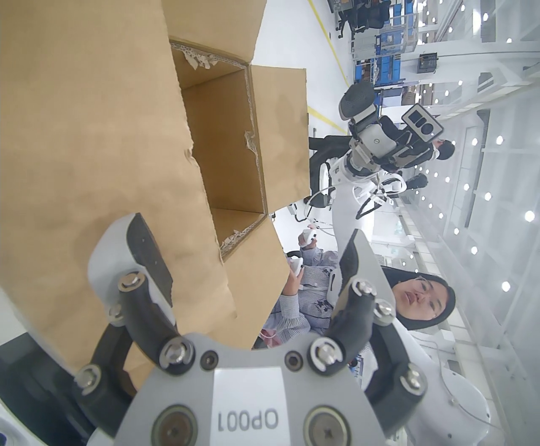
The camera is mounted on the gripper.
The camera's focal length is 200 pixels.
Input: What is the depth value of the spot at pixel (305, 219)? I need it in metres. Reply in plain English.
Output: It's 3.4 metres away.
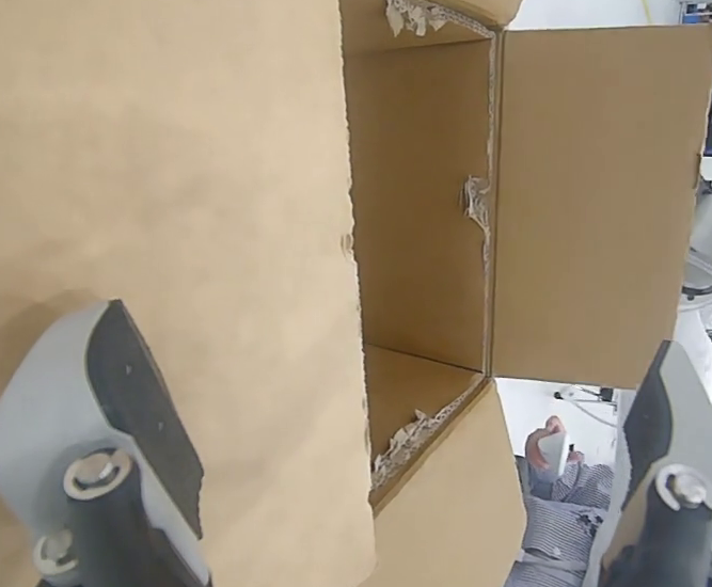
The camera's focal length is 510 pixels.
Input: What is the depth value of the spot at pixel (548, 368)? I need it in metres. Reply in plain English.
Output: It's 0.3 metres away.
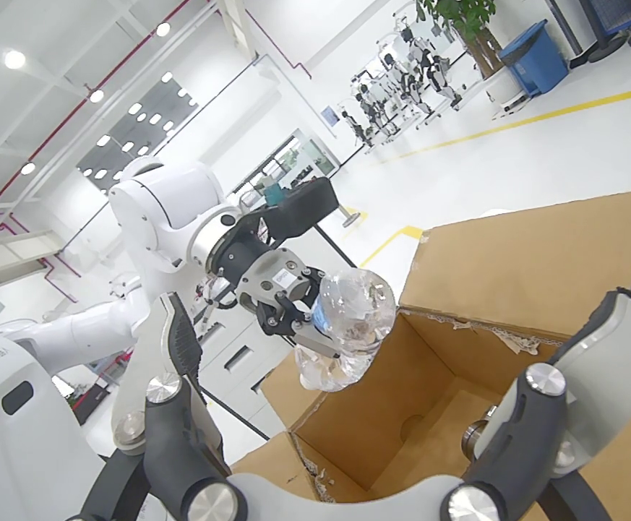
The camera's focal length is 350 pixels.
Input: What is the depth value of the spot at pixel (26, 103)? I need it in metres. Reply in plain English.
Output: It's 4.9 metres away.
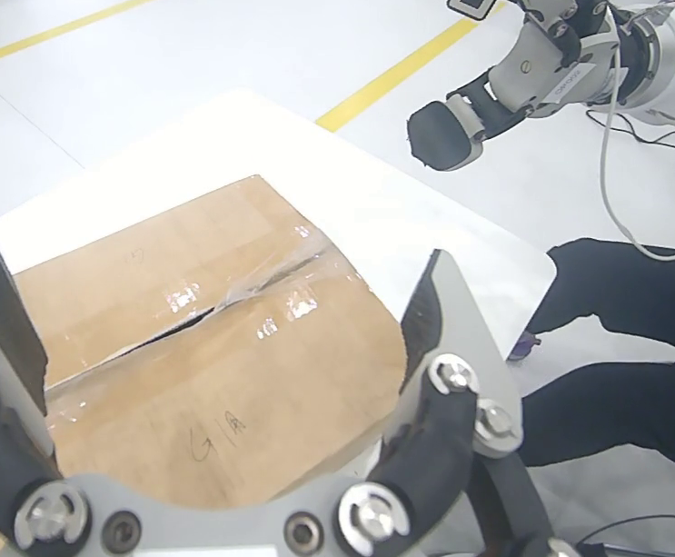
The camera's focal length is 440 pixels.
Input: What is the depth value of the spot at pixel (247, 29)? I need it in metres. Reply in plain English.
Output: It's 2.2 metres away.
